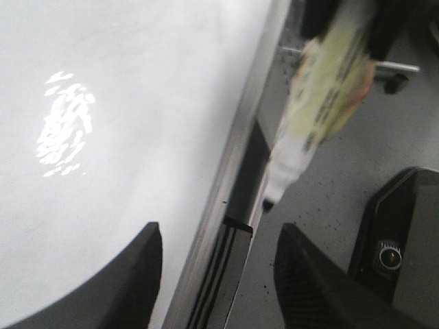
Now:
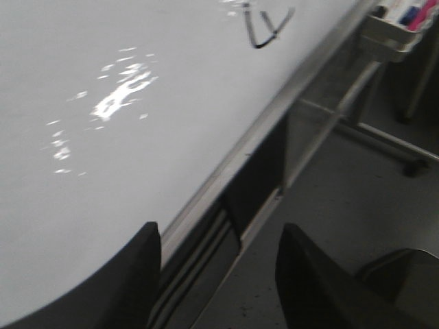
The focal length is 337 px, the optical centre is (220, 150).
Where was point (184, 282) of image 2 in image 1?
[207, 301]
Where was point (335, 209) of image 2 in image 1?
[330, 148]
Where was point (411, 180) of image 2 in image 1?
[396, 96]
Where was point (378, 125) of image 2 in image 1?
hidden
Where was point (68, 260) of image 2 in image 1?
out of view
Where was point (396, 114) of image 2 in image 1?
hidden
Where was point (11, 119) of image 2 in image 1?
out of view
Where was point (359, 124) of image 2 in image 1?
hidden
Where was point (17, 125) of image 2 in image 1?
out of view
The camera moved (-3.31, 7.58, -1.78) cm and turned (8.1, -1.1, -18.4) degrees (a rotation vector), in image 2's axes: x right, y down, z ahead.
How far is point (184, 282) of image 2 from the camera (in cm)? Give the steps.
In image 1: (207, 301)
Lens distortion: small
With the camera's turn undone = (207, 301) rotated by (-8.1, 1.1, 18.4) degrees = (154, 349)
Shift in y = 349 - 282 = 67 px
Pixels from centre = 349 - 150 = 199 px
Depth = (focal length * move down - pixels from centre * move ahead) / shift = (337 * 7.58 - 199 * (-1.78)) / 67 = (2554.46 - (-354.22)) / 67 = 2908.68 / 67 = 43.4 cm
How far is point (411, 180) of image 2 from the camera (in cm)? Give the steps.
In image 1: (396, 96)
Lens distortion: small
With the camera's turn undone = (396, 96) rotated by (-8.1, 1.1, 18.4) degrees = (405, 203)
Shift in y = 203 - 180 = 23 px
Pixels from centre = 203 - 150 = 53 px
Depth = (focal length * move down - pixels from centre * move ahead) / shift = (337 * 7.58 - 53 * (-1.78)) / 23 = (2554.46 - (-94.34)) / 23 = 2648.8 / 23 = 115.2 cm
